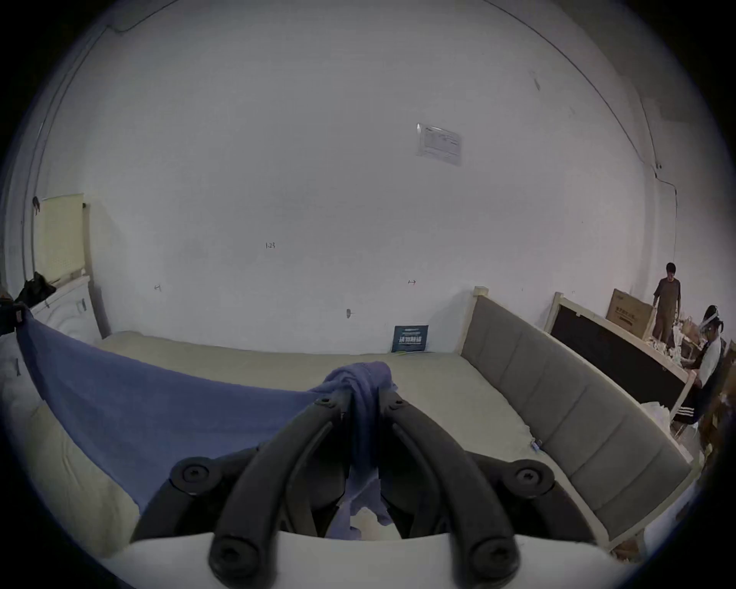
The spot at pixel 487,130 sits 767 millimetres from the camera.
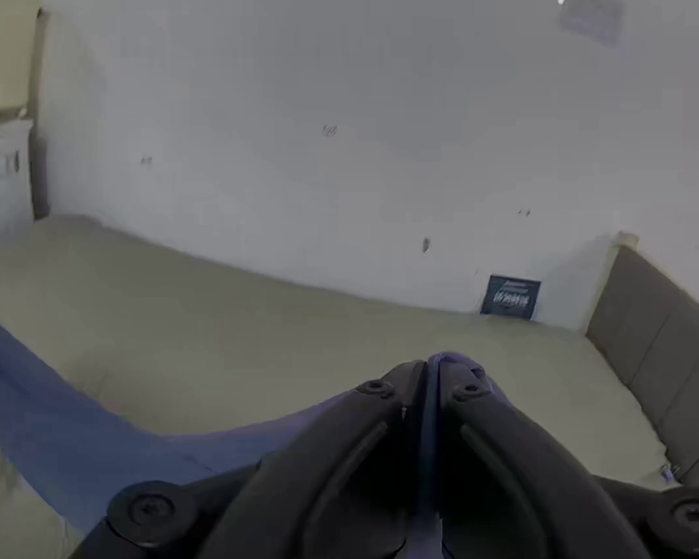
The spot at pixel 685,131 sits 766 millimetres from the camera.
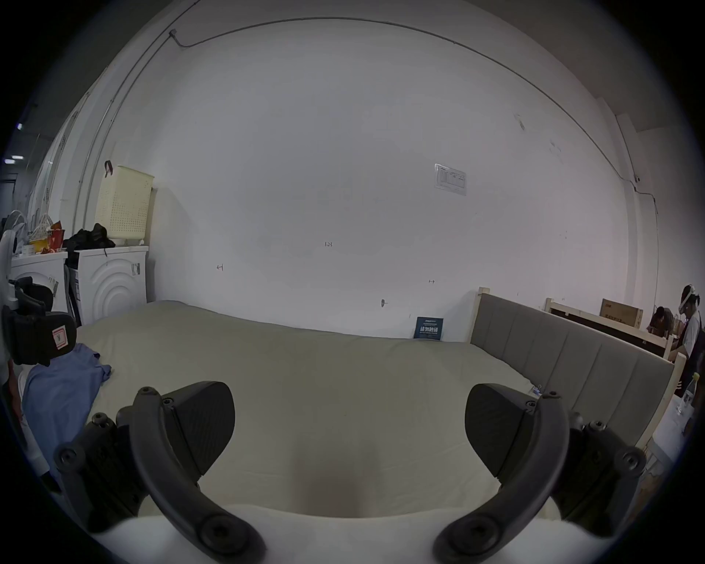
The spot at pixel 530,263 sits 1175 millimetres from the camera.
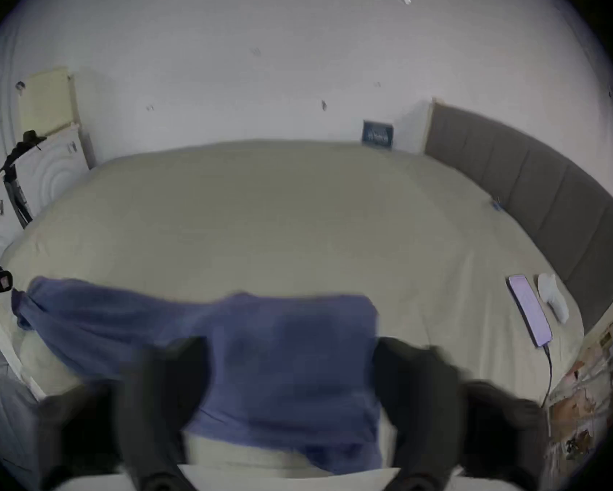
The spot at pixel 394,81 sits 790 millimetres from the camera.
